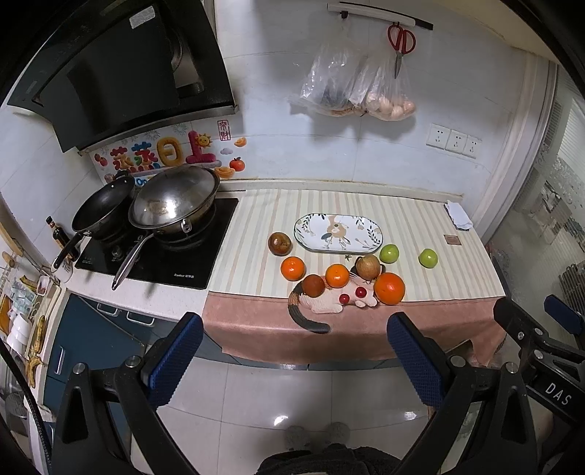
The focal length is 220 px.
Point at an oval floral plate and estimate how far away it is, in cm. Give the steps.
Location: (329, 233)
Edge pixels: (294, 230), (382, 236)
Span in pixels = √((382 - 294)² + (236 - 230)²) = 88 px
Actual span ≈ 28.2 cm
Depth = focal length × actual span / span in pixels = 220 × 28.2 / 88 = 70.5 cm
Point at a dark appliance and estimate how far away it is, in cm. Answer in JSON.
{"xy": [183, 262], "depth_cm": 63.6}
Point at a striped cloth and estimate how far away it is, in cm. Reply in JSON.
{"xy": [246, 269], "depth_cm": 62.7}
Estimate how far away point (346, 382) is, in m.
1.057
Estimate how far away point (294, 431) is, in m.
0.866
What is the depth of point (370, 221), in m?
0.711
